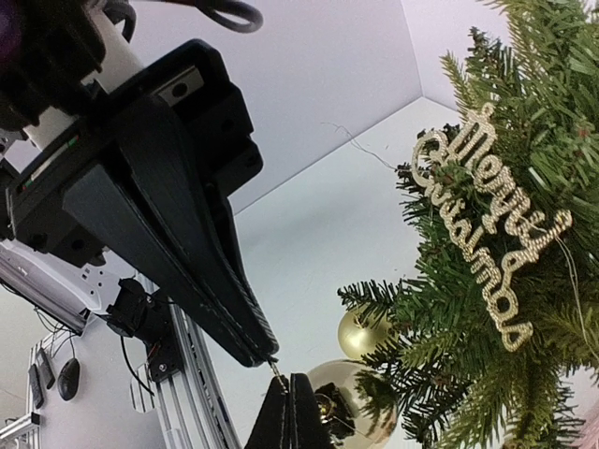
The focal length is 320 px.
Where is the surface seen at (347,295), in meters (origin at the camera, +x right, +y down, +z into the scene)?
(0.041, 0.052, 0.234)

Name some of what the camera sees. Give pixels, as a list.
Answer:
- gold bauble (361, 403)

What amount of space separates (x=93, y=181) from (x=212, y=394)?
1.529ft

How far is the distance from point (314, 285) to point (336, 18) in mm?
509

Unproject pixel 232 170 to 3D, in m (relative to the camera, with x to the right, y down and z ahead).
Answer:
(-0.027, -0.024, 0.140)

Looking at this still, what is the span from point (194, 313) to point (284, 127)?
0.600m

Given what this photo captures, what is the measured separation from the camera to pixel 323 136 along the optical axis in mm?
689

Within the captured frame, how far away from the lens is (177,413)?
0.435m

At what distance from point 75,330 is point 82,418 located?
0.237 metres

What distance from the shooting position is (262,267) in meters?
0.583

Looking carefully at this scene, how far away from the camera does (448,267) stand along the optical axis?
0.444 feet

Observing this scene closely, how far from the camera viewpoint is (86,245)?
114 mm

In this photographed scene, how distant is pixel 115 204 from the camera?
0.273 feet

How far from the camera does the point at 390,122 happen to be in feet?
2.333

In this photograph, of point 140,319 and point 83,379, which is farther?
point 83,379

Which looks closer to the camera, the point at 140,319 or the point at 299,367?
the point at 299,367

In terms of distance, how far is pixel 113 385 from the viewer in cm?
51.8

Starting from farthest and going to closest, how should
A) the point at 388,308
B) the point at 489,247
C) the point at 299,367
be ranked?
the point at 299,367, the point at 388,308, the point at 489,247
